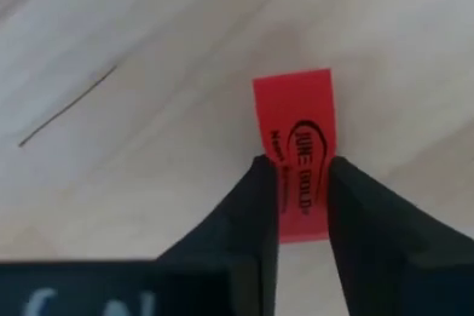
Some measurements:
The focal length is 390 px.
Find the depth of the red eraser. 0.10 metres
